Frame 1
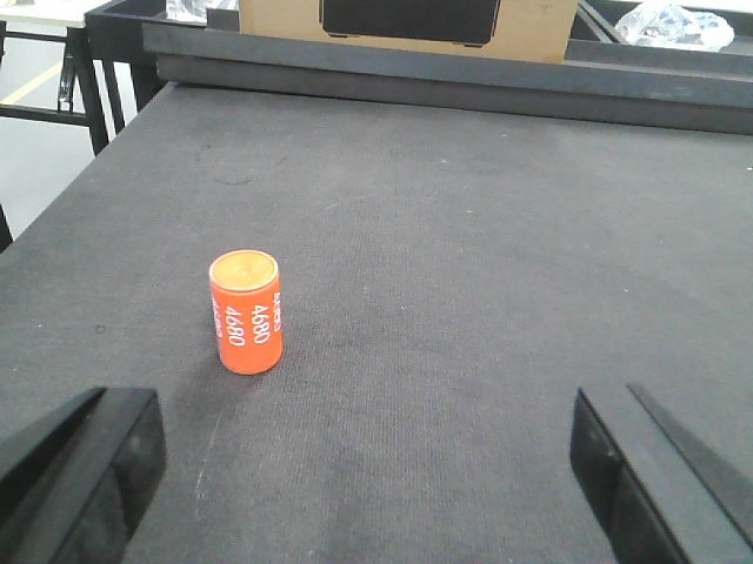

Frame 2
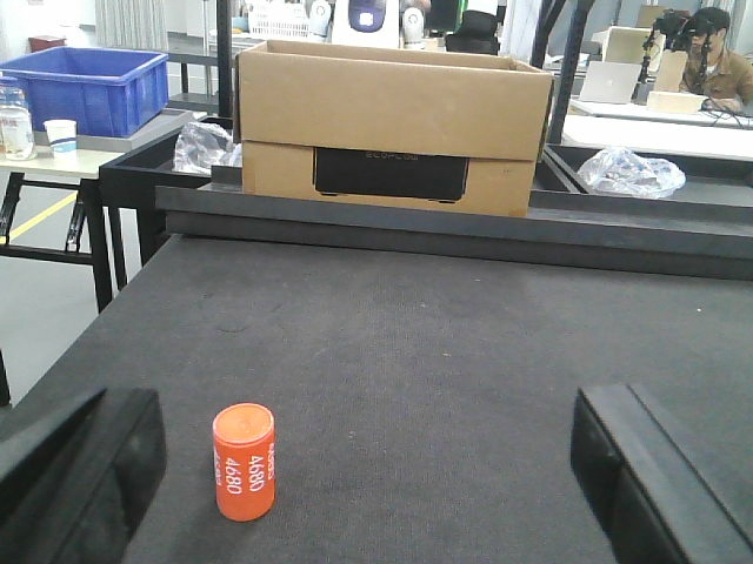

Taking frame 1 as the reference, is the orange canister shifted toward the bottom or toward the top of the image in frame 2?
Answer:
toward the bottom
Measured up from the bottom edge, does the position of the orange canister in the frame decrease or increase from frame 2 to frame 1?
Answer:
increase
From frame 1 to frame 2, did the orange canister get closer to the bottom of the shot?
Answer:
yes
